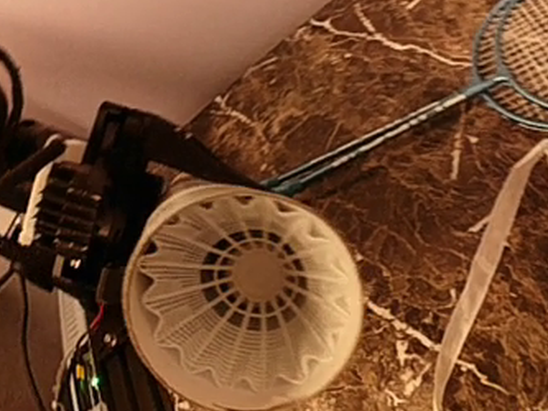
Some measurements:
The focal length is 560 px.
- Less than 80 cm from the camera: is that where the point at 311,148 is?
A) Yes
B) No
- A
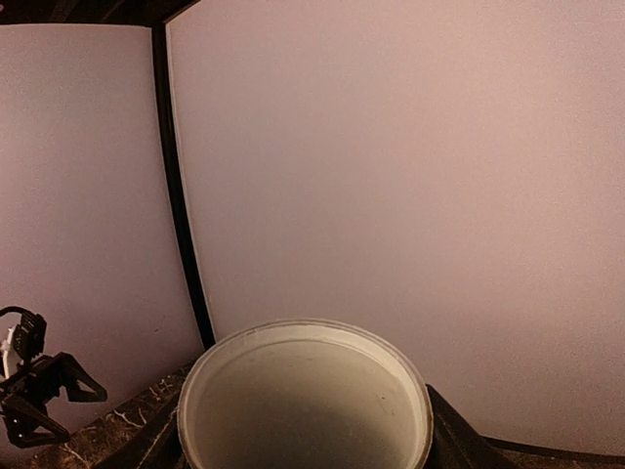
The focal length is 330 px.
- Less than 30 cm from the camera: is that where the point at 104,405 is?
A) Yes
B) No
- B
